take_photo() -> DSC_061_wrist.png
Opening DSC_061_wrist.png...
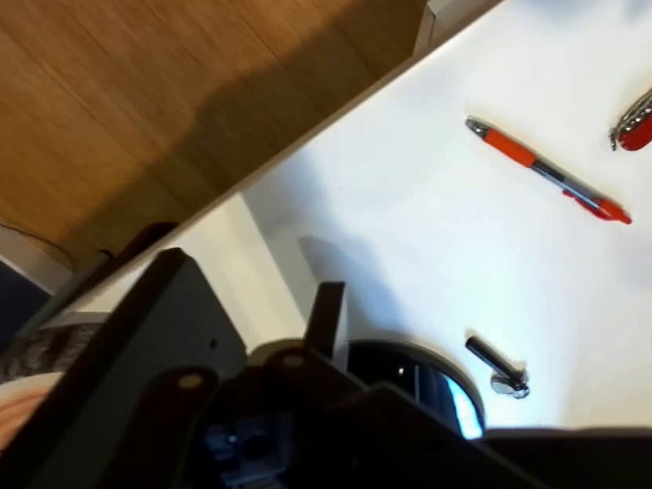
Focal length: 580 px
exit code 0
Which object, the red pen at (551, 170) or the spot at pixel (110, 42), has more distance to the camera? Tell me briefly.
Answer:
The spot at pixel (110, 42), it's more distant.
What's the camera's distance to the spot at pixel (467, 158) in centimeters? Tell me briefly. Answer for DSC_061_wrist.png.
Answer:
Close to 39.8 centimeters.
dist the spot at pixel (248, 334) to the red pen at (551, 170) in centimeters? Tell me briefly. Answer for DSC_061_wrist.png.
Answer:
Estimated: 30.1 centimeters.
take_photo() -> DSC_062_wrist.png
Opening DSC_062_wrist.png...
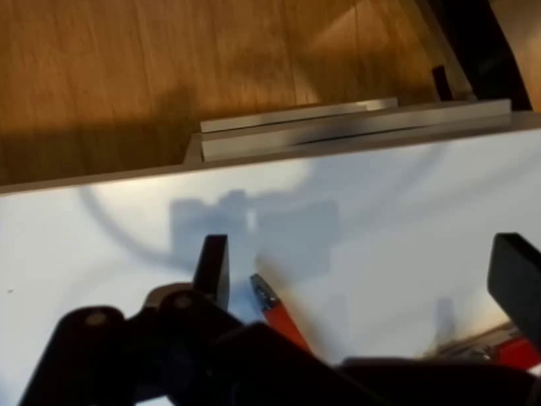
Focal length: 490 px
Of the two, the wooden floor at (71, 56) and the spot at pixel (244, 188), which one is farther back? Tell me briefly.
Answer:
The wooden floor at (71, 56) sits farther back.
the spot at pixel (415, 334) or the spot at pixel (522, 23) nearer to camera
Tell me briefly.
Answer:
It looks like the spot at pixel (415, 334) is nearer.
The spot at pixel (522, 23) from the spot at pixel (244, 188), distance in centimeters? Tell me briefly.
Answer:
That's roughly 108.2 centimeters.
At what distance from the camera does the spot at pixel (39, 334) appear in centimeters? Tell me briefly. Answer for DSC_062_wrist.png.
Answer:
Roughly 22.0 centimeters.
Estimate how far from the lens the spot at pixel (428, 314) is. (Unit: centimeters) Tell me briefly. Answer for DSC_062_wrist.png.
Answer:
Approximately 24.4 centimeters.
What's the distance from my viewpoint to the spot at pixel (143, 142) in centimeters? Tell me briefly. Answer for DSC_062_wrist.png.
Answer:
96.0 centimeters, roughly.
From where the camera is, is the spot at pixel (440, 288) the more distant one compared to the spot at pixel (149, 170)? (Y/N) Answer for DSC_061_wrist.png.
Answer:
N
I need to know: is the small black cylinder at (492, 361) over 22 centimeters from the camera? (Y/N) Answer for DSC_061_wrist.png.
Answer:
Y
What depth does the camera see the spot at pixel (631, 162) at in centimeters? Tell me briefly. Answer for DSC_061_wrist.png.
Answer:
Roughly 37.5 centimeters from the viewpoint.
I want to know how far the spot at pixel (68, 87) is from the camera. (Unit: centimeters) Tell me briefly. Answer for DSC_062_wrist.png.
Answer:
The depth is 92.4 centimeters.
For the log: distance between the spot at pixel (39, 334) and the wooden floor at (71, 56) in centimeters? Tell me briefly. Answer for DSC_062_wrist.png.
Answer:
Best guess: 81.9 centimeters.
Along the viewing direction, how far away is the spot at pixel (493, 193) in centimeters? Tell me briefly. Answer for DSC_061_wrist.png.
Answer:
Maybe 40.8 centimeters.
